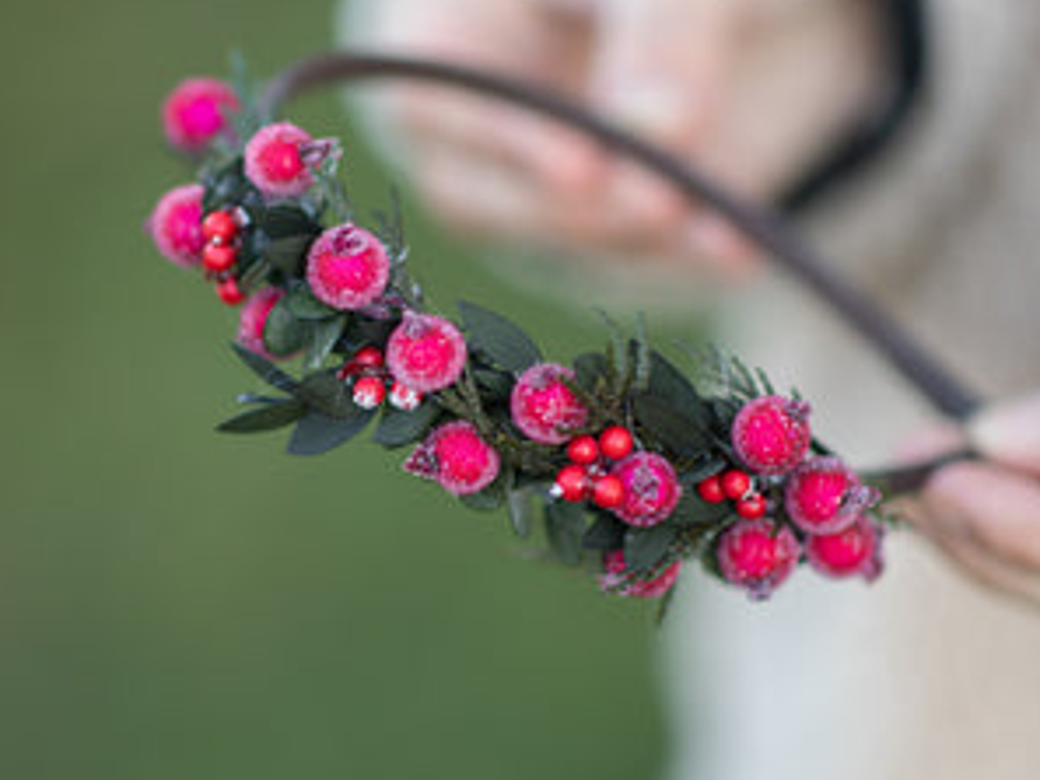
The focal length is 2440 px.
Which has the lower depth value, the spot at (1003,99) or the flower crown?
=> the flower crown
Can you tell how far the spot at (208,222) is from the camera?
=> 44.7 cm or so.
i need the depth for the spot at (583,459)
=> It's roughly 43.9 cm from the lens.
